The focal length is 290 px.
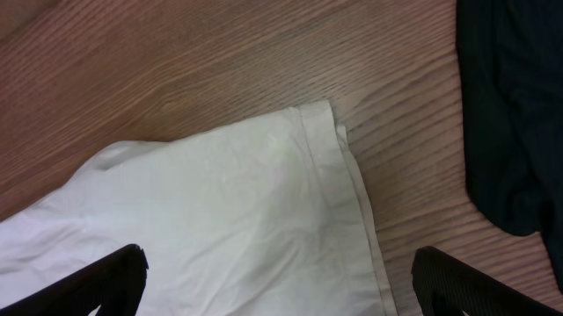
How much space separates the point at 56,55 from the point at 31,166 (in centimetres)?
13.6

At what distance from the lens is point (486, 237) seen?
9.76 inches

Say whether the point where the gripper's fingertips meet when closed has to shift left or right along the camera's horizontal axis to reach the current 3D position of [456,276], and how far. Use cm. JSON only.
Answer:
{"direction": "right", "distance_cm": 4.6}

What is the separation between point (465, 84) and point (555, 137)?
2.95 inches

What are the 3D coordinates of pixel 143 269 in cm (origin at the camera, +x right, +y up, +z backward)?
(-4.6, -3.9, -9.7)

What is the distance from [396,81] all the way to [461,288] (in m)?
0.226

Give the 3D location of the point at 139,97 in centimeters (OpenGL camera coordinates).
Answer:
(-15.3, 6.5, -31.2)

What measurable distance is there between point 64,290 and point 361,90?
25.8cm

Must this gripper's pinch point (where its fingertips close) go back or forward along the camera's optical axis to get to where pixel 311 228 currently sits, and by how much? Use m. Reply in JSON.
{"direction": "forward", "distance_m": 0.182}

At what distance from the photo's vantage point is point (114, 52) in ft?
1.044

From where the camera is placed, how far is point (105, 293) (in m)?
0.074

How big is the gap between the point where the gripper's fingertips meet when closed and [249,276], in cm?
21.5

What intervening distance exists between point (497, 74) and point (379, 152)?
11.3cm

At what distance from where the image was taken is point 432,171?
0.256 meters

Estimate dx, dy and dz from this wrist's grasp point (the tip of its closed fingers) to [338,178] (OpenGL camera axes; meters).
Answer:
(0.057, 0.014, -0.177)

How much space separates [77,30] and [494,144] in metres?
0.445

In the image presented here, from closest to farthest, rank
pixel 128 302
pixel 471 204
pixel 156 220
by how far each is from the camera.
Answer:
pixel 128 302 < pixel 471 204 < pixel 156 220

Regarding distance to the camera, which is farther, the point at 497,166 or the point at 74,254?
the point at 74,254

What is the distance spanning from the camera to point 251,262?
0.289 m

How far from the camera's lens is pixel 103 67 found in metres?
0.321

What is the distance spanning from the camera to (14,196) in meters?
0.345

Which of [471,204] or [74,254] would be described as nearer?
[471,204]

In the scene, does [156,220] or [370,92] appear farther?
[156,220]

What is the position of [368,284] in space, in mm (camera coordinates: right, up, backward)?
(84, -121, -267)

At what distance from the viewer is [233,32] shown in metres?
0.292

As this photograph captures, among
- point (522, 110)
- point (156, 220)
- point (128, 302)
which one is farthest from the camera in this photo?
point (156, 220)

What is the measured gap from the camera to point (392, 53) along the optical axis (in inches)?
10.33
